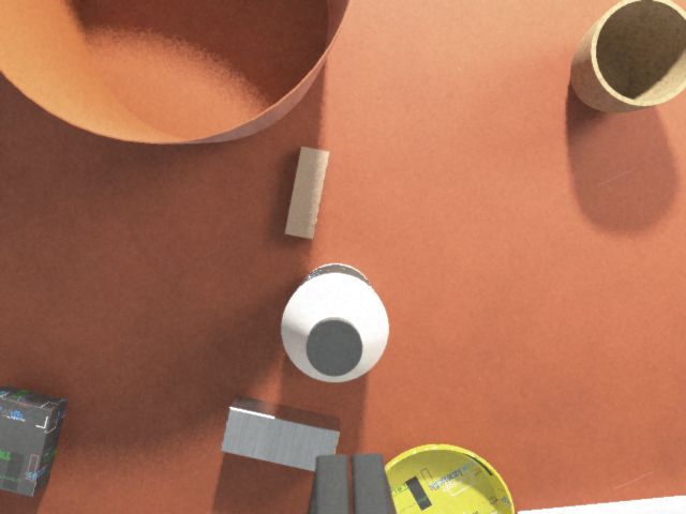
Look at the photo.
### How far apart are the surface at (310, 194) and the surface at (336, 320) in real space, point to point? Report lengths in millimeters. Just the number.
200

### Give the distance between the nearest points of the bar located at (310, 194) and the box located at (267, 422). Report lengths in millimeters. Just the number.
144

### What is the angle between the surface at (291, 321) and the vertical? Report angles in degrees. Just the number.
28

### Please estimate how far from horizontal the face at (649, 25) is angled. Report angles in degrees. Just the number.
83

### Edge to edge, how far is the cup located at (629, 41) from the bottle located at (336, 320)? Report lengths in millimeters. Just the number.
222

